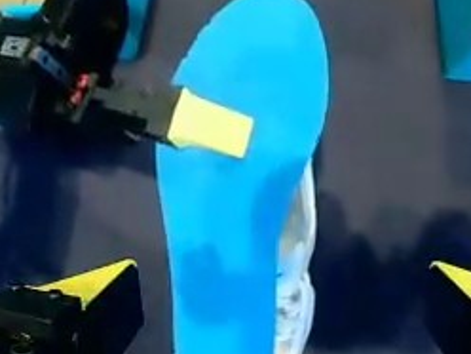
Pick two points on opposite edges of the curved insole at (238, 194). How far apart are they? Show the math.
Actual size ≈ 7.1 cm
Edge pixels: (158, 177), (290, 206)
Size in the image = √((290 - 158)² + (206 - 177)²) = 135 px
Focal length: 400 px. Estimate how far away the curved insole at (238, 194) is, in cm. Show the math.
Depth = focal length × actual size / size in the image = 400 × 7.1 / 135 = 21.0 cm
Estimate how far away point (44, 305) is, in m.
0.067
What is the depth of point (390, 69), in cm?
50.6
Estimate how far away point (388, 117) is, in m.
0.492
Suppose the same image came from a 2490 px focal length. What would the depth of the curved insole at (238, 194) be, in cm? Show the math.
Depth = focal length × actual size / size in the image = 2490 × 7.1 / 135 = 131.0 cm
